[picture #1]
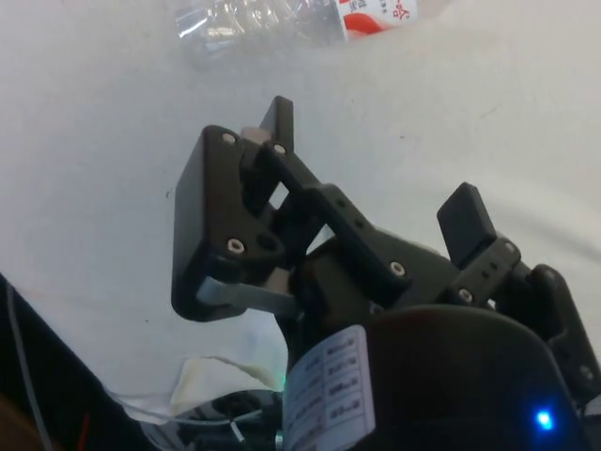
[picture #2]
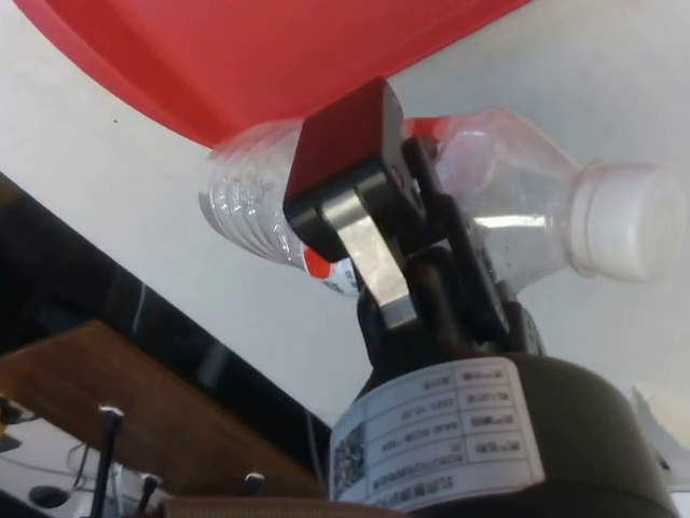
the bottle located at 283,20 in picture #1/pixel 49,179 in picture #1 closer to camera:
the bottle located at 283,20 in picture #1
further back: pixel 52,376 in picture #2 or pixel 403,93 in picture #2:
pixel 52,376 in picture #2
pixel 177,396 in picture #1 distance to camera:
78.4cm
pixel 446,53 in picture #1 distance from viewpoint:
44.8cm
